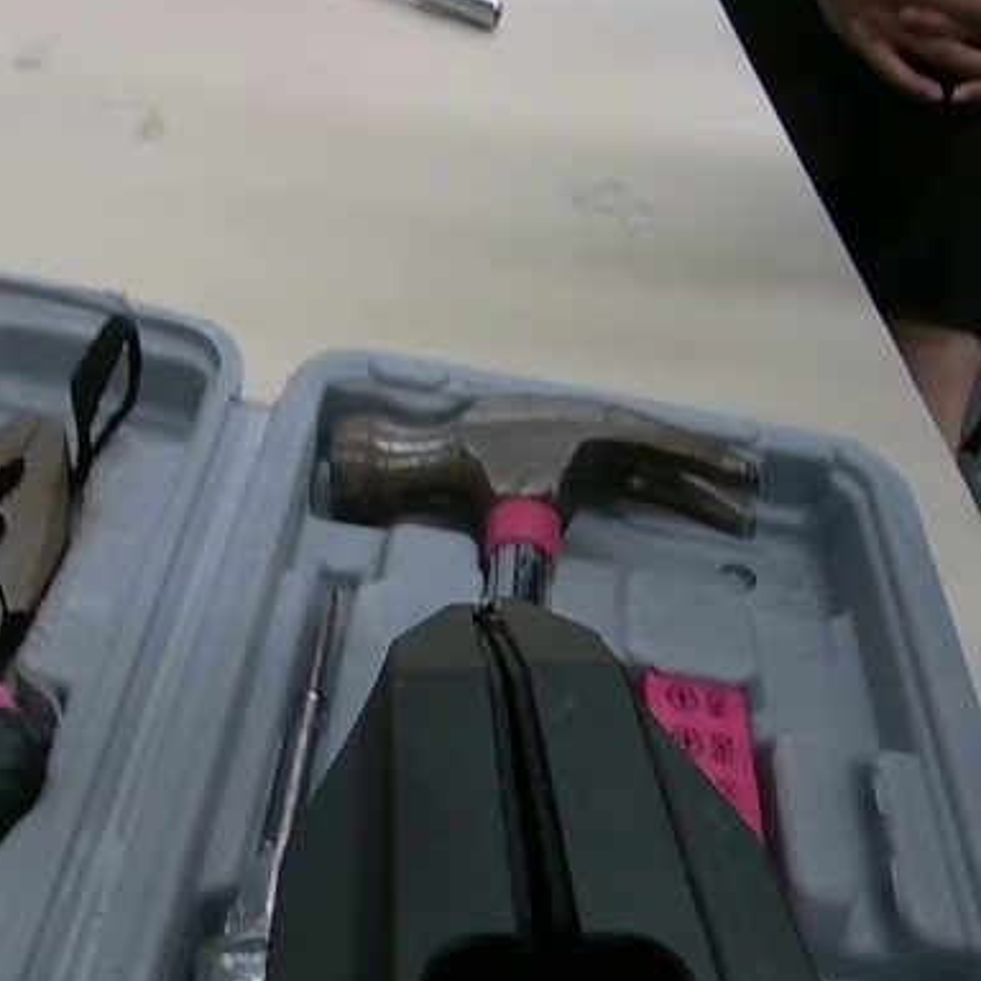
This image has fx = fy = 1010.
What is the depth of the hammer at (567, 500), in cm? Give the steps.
Actual span ≈ 7.5 cm
Edge pixels: (335, 500), (734, 500)
Span in the image = 734 − 335 = 399 px
Distance = focal length × actual span ÷ span in the image = 1010 × 7.5 ÷ 399 = 19.0 cm
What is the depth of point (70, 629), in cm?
15.2
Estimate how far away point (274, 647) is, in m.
0.15
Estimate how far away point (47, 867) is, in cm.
12.7
